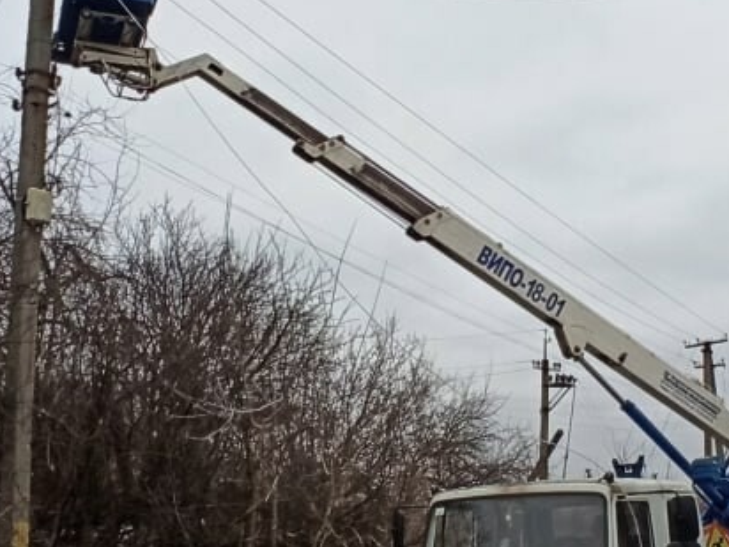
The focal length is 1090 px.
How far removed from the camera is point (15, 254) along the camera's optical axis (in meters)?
7.65

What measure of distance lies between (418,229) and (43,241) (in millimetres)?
3245

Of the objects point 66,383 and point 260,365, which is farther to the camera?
point 260,365

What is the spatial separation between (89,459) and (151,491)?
81 cm

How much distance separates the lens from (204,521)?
10.1 metres

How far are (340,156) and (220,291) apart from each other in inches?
120

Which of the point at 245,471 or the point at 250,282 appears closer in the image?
the point at 245,471

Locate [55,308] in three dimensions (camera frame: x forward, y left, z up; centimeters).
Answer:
(939, 260, -31)

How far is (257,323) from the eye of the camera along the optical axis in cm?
1234

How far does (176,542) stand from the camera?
10.1 m

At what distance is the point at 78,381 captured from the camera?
947 centimetres

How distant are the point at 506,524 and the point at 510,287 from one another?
287 cm

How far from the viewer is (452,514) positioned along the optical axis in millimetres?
8168

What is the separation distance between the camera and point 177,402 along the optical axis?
33.4 ft

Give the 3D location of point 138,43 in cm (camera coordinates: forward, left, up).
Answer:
(874, 175, 180)

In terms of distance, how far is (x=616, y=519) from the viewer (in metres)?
7.57

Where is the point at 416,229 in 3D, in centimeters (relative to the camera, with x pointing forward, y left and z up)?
(988, -49, 39)

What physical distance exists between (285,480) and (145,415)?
5.42 ft

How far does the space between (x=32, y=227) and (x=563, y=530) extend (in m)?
4.23

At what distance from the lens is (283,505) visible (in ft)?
34.8
